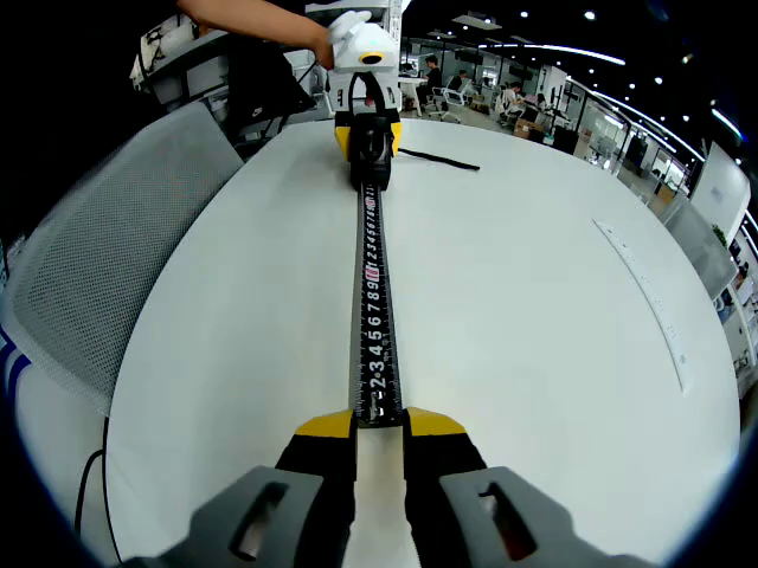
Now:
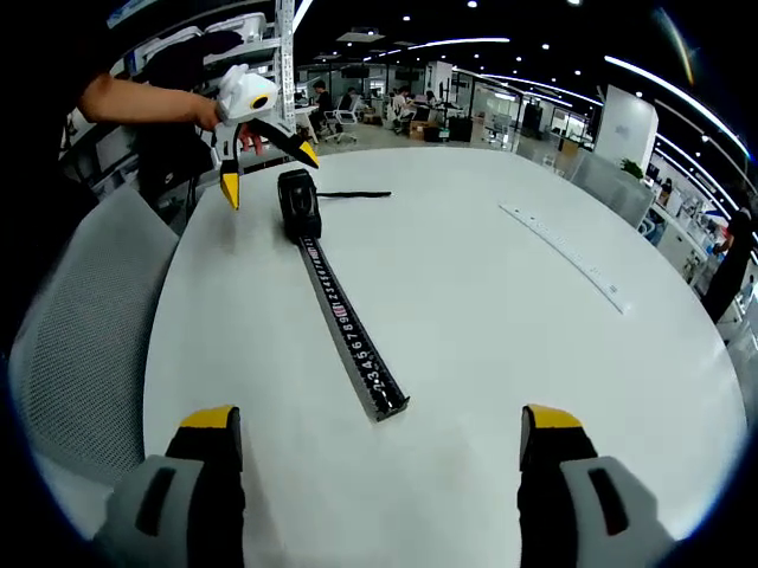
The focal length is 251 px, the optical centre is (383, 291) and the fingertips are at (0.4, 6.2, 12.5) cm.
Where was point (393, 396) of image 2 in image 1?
[389, 402]
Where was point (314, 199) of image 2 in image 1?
[387, 147]
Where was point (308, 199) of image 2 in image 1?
[380, 144]
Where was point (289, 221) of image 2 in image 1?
[355, 164]
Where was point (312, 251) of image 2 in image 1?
[369, 201]
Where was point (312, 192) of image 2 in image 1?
[386, 139]
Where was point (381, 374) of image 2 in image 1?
[388, 369]
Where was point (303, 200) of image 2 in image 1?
[373, 144]
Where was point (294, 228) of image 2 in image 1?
[358, 173]
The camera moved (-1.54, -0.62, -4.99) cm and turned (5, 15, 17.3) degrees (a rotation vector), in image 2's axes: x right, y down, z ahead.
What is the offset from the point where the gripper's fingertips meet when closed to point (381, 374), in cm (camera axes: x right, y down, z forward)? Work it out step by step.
Same point in image 1: (388, 369)
Lens distortion: small
Corrected for the turn = (388, 369) rotated by (-5, -15, -17.3) degrees = (349, 400)
Parallax in x = 349 - 381 = -32 px
Pixels from centre = 349 - 383 = -34 px
Depth = (focal length * move right - pixels from centre * move ahead) / parallax = (251 * (-1.54) - (-34) * (-4.99)) / (-32) = (-386.54 - 169.66) / (-32) = -556.2 / (-32) = 17.4 cm
Right of the camera ≈ -0.1 cm
Down from the camera ≈ 6.0 cm
From the fingertips = (right, down, depth) - fingertips = (-0.1, 6.0, 17.4) - (0.4, 6.2, 12.5) = (-0.5, -0.2, 4.9) cm
Would closing now pinch that exact spot? no
